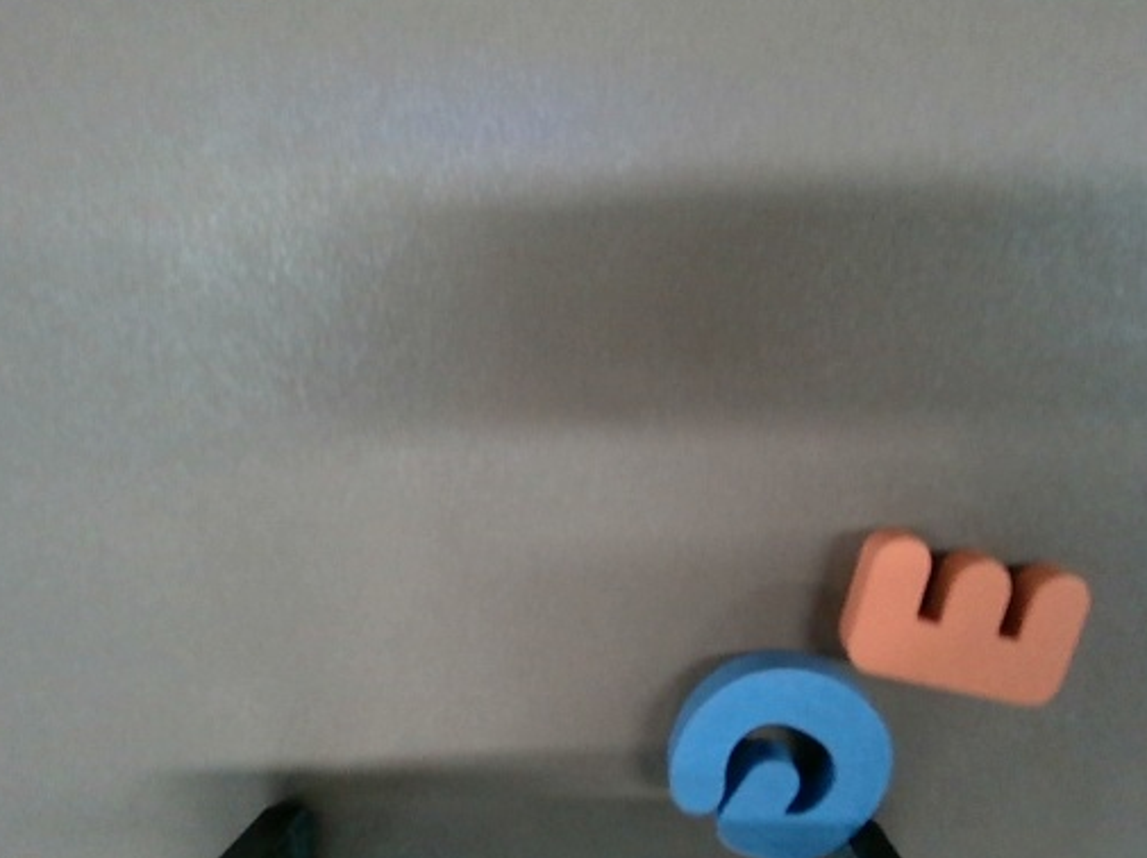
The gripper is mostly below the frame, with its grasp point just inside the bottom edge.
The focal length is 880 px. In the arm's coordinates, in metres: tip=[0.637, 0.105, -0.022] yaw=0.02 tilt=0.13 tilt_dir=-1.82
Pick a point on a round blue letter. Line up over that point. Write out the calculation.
Round blue letter: at (782, 756)
Going straight down, the gripper lands at: (574, 853)
Gap right in the image ≈ 0.035 m
Gap up in the image ≈ 0.030 m
Image right, in the arm's axes = (cos(yaw), sin(yaw)) = (cos(0.02), sin(0.02)) = (1.000, 0.020)
Image up, in the arm's axes = (-sin(yaw), cos(yaw)) = (-0.020, 1.000)
Move = gap right · image right + gap up · image up = 0.035 · (1.000, 0.020) + 0.030 · (-0.020, 1.000) = (0.034, 0.031) m
New position = tip + move = (0.637, 0.105) + (0.034, 0.031) = (0.671, 0.136) m
Distance to move = √(0.034² + 0.031²) = 0.046 m
Lined up already (within 0.02 m)? 0.046 ≥ 0.02, so no
